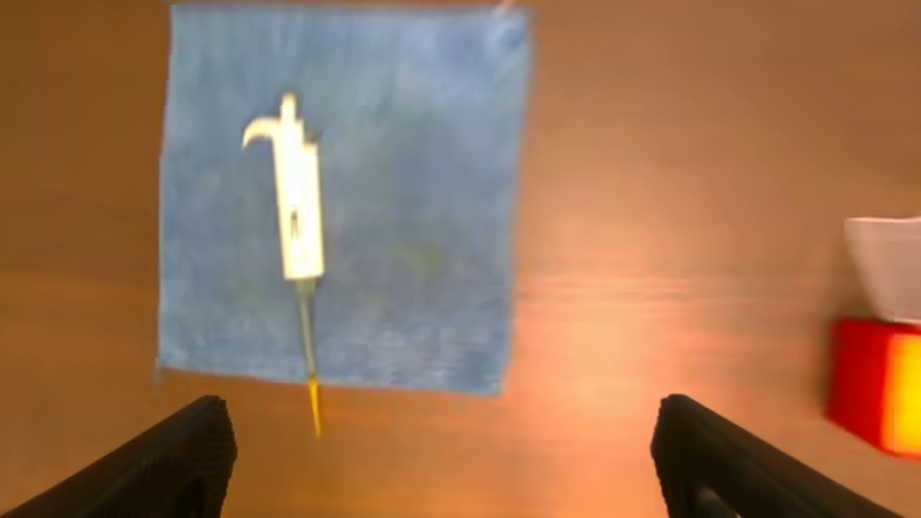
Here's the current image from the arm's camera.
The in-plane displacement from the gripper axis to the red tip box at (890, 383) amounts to 30 cm to the right and 16 cm down.
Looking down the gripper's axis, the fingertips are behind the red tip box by 21 cm.
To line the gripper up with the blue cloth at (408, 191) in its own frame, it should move 4 cm to the left and 7 cm down.
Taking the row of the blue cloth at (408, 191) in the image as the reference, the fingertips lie below it.
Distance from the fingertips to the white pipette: 34 cm.
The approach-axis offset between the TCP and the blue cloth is 31 cm.
